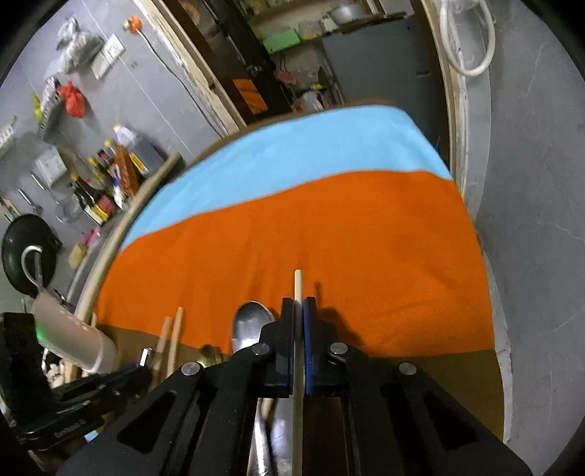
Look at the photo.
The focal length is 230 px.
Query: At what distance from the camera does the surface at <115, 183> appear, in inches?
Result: About 24.9 in.
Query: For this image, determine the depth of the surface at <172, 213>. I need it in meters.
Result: About 0.295 m.
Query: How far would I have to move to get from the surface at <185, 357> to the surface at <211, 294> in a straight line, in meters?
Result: About 0.057 m.
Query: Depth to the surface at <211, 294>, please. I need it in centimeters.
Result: About 17.5 cm.
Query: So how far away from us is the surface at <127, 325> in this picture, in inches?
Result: About 8.1 in.
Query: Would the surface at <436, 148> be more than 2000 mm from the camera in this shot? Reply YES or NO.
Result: NO.
